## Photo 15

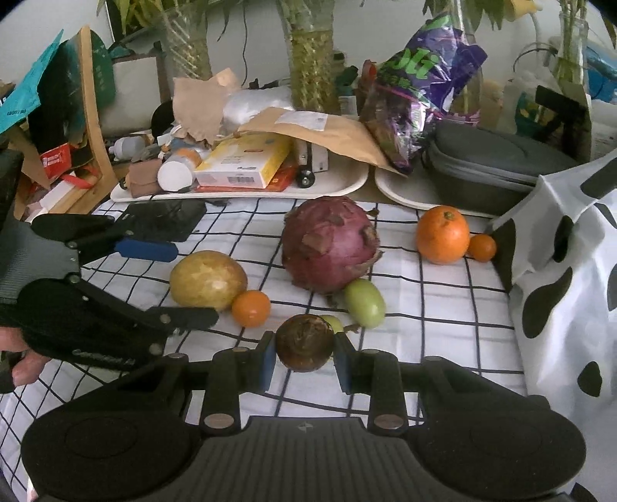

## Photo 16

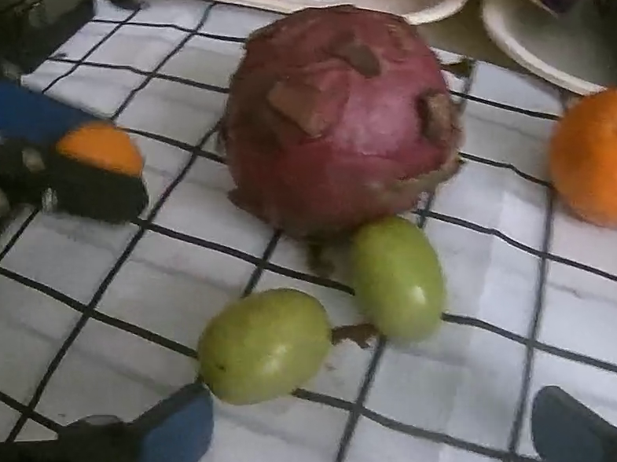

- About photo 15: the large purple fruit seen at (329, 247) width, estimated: 7.5 centimetres
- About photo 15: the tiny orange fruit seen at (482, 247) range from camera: 23.6 centimetres
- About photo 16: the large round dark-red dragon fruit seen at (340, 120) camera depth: 15.6 centimetres
